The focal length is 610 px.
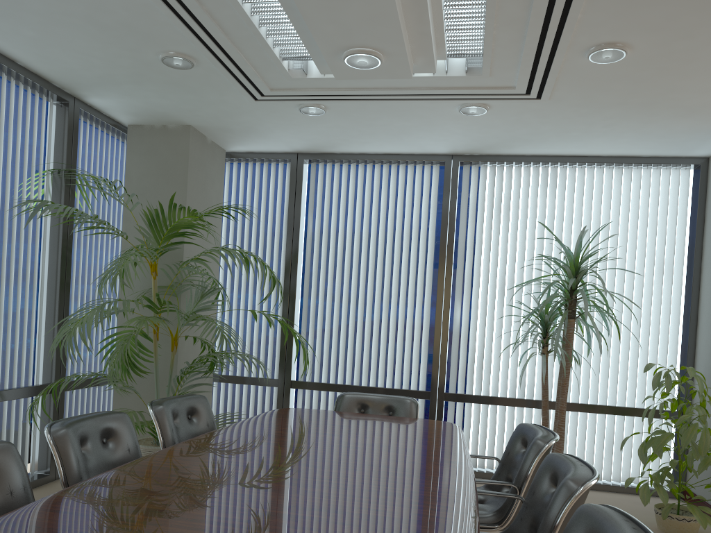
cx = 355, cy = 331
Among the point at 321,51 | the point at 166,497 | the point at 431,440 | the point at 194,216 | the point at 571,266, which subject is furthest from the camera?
the point at 571,266

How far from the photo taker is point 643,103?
4248 millimetres

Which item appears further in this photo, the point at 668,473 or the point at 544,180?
the point at 544,180

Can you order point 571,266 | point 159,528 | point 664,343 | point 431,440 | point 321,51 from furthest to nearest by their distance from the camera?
point 664,343, point 571,266, point 431,440, point 321,51, point 159,528

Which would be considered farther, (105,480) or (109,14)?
(109,14)

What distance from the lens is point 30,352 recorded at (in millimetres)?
4651

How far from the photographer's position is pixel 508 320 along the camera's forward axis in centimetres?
582

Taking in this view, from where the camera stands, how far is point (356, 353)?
20.0 feet

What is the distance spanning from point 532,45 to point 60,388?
376 cm

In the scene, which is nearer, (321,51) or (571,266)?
(321,51)

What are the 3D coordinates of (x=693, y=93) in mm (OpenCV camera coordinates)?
(2217, -1564, 4018)

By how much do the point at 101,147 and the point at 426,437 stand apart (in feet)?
13.0

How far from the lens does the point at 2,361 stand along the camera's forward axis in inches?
175

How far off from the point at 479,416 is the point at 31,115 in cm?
453

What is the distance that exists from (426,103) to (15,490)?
3.58 metres

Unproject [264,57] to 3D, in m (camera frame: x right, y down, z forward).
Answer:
(-0.57, -1.73, 3.86)

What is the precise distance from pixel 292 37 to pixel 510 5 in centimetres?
133

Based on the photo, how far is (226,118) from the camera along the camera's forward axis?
512 cm

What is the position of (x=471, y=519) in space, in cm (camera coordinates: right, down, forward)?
(41, 66, 215)

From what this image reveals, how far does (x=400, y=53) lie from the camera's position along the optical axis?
3.26 metres

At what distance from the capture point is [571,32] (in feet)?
10.8

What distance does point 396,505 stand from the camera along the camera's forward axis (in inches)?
88.4

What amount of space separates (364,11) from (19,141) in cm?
292
